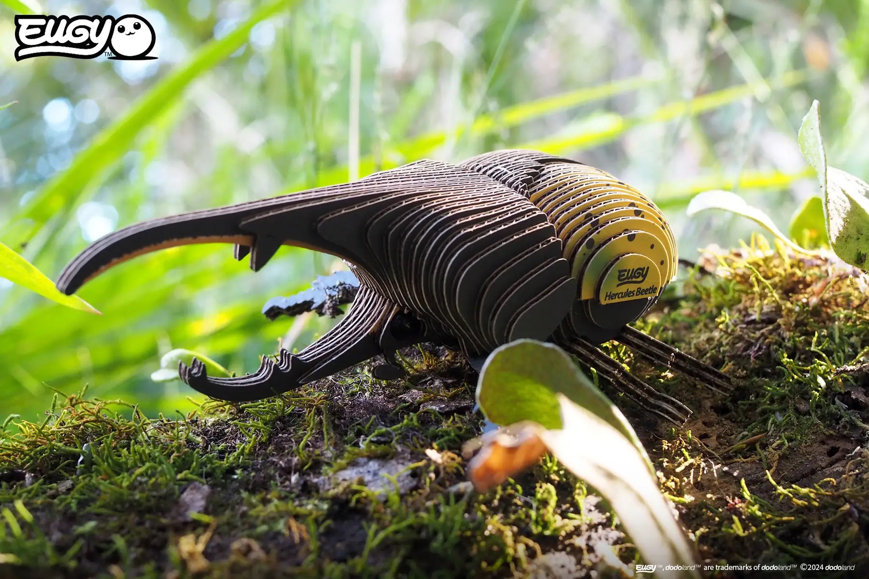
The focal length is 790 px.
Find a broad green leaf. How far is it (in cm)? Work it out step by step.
Position in the image: (539, 386)
Edge pixels: (483, 369), (645, 450)
Size in pixels = sqrt((645 - 483)**2 + (450 - 369)**2) = 181 px
Actual size ~ 3.1 cm
Depth = focal length * actual size / size in pixels = 790 * 3.1 / 181 = 13.5 cm
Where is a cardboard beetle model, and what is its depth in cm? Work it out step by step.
Position in the image: (448, 265)
Edge pixels: (78, 259), (673, 270)
Size in pixels = sqrt((673 - 78)**2 + (270 - 259)**2) = 595 px
Actual size ~ 12.8 cm
Depth = focal length * actual size / size in pixels = 790 * 12.8 / 595 = 17.0 cm
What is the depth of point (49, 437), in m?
0.174
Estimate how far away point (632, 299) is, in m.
0.182
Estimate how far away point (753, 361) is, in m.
0.206
